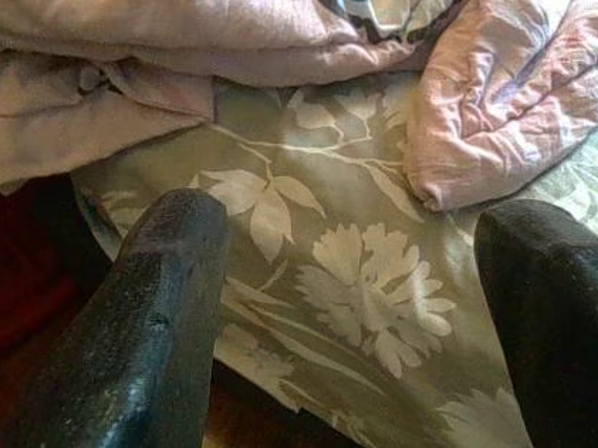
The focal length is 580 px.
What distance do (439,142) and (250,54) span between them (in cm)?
13.2

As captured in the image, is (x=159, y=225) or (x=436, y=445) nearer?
(x=159, y=225)

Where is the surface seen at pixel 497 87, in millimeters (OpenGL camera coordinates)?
(131, 90, -372)

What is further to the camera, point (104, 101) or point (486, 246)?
point (104, 101)

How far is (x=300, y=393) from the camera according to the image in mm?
525

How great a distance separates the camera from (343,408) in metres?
0.49

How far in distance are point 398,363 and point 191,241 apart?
342mm

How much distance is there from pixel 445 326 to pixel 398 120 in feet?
0.46

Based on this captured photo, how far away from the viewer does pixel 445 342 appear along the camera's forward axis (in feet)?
1.22

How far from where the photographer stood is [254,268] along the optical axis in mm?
418

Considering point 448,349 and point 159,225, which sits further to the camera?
point 448,349

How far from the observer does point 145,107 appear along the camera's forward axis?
1.296 ft

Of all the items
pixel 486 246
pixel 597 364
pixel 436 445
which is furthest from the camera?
pixel 436 445

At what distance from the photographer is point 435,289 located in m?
0.37

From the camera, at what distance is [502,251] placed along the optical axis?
9.2 centimetres

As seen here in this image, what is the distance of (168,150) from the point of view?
409 mm

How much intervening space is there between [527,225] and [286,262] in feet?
1.04

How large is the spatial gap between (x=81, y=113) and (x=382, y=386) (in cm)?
28.9

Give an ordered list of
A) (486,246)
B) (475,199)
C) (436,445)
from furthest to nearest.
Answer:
(436,445), (475,199), (486,246)

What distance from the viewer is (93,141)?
402 mm

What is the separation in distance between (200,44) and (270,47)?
0.04 m

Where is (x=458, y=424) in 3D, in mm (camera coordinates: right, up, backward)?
(112, -141, -412)

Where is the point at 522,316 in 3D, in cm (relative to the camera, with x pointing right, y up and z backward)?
(3.3, -1.4, -8.5)
